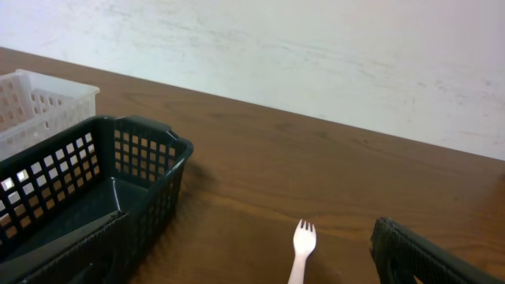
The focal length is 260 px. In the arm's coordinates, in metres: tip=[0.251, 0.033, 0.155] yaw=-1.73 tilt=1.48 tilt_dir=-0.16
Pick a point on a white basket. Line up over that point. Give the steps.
White basket: pixel (46, 102)
Where the gripper would land: below the picture
Offset right in the picture: about -0.281 m
Offset up in the picture: about 0.268 m
Picture right, in the arm's axes = (cos(yaw), sin(yaw)) = (cos(-1.73), sin(-1.73)) = (-0.159, -0.987)
Picture up, in the arm's axes = (-sin(yaw), cos(yaw)) = (0.987, -0.159)
Move = offset right * picture right + offset up * picture up = -0.281 * (-0.159, -0.987) + 0.268 * (0.987, -0.159) = (0.309, 0.235) m
New position = tip + move = (0.251, 0.033) + (0.309, 0.235) = (0.560, 0.268) m
Distance to move = sqrt(0.309^2 + 0.235^2) = 0.388 m
Lined up already (within 0.02 m)? 0.388 >= 0.02, so no
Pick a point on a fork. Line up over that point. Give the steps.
Fork: pixel (304, 237)
Where the gripper would land: below the picture
Offset right in the picture: about 0.082 m
Offset up in the picture: about 0.140 m
Picture right, in the arm's axes = (cos(yaw), sin(yaw)) = (cos(-1.73), sin(-1.73)) = (-0.159, -0.987)
Picture up, in the arm's axes = (-sin(yaw), cos(yaw)) = (0.987, -0.159)
Move = offset right * picture right + offset up * picture up = 0.082 * (-0.159, -0.987) + 0.140 * (0.987, -0.159) = (0.125, -0.103) m
New position = tip + move = (0.251, 0.033) + (0.125, -0.103) = (0.376, -0.070) m
Distance to move = sqrt(0.125^2 + (-0.103)^2) = 0.162 m
Lined up already (within 0.02 m)? 0.162 >= 0.02, so no
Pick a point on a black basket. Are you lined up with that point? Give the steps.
Black basket: pixel (90, 186)
Where the gripper would land: below the picture
Offset right in the picture: about -0.180 m
Offset up in the picture: about 0.174 m
Picture right, in the arm's axes = (cos(yaw), sin(yaw)) = (cos(-1.73), sin(-1.73)) = (-0.159, -0.987)
Picture up, in the arm's axes = (-sin(yaw), cos(yaw)) = (0.987, -0.159)
Move = offset right * picture right + offset up * picture up = -0.180 * (-0.159, -0.987) + 0.174 * (0.987, -0.159) = (0.200, 0.150) m
New position = tip + move = (0.251, 0.033) + (0.200, 0.150) = (0.451, 0.183) m
Distance to move = sqrt(0.200^2 + 0.150^2) = 0.250 m
Lined up (within 0.02 m)? 0.250 >= 0.02, so no
